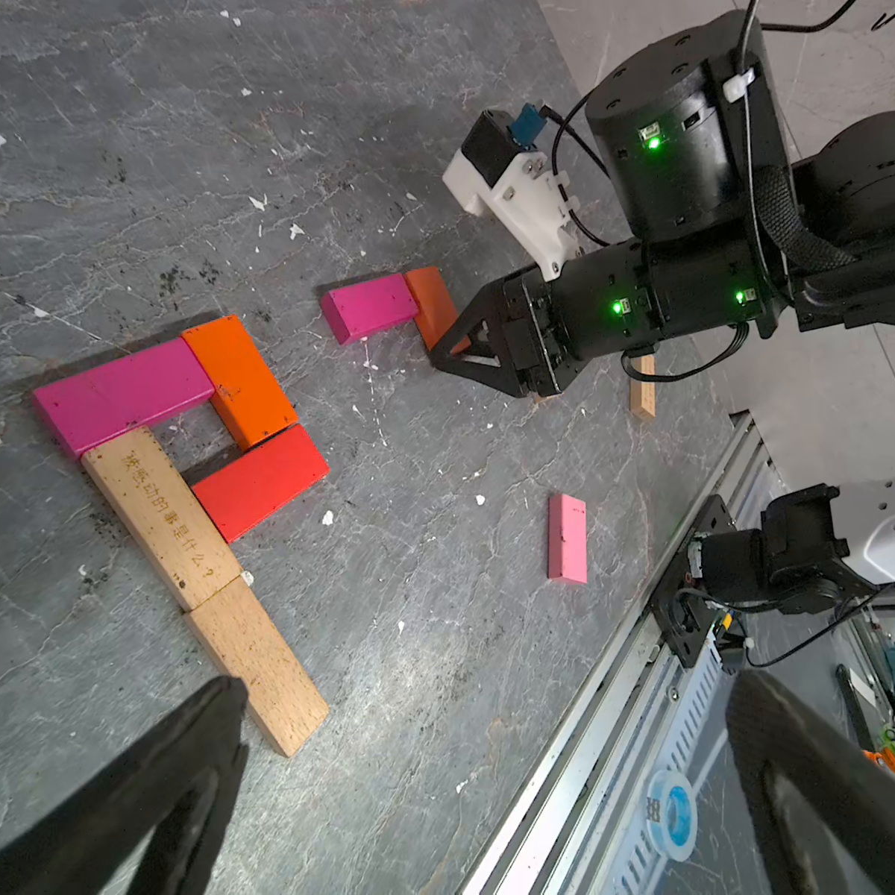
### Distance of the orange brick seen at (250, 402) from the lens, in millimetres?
246 millimetres.

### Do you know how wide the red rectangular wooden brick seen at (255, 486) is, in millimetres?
29 millimetres.

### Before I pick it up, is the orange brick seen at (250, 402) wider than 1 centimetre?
Yes.

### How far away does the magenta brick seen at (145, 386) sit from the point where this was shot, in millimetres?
217 millimetres.

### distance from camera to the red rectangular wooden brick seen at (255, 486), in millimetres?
236 millimetres.

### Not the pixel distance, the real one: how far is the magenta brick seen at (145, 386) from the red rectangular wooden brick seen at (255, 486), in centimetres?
6.1 centimetres.

